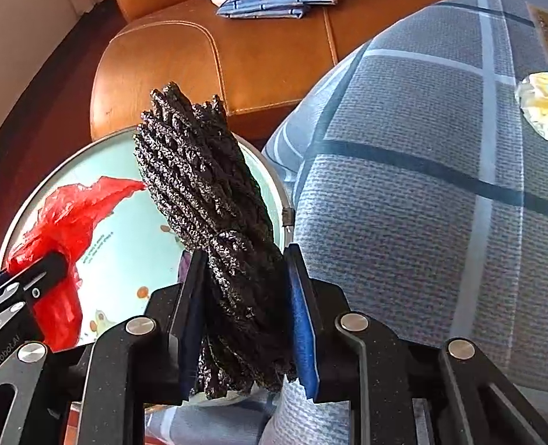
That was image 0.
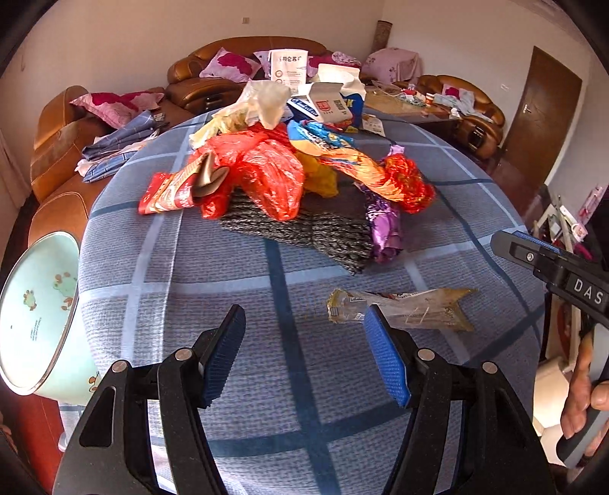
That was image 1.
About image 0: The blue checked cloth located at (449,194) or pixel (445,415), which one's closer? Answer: pixel (445,415)
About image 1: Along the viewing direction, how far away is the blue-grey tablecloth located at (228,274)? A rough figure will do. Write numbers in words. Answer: six inches
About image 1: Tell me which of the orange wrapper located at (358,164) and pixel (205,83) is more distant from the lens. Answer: pixel (205,83)
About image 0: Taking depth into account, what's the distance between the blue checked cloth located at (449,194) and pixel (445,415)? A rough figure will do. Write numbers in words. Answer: five inches
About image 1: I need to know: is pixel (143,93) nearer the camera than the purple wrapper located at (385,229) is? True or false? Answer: false
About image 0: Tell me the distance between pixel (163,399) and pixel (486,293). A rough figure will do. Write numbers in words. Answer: six inches
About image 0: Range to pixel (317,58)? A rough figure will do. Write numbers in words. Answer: twenty-seven inches
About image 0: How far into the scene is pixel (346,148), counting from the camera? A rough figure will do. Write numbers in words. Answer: eight inches
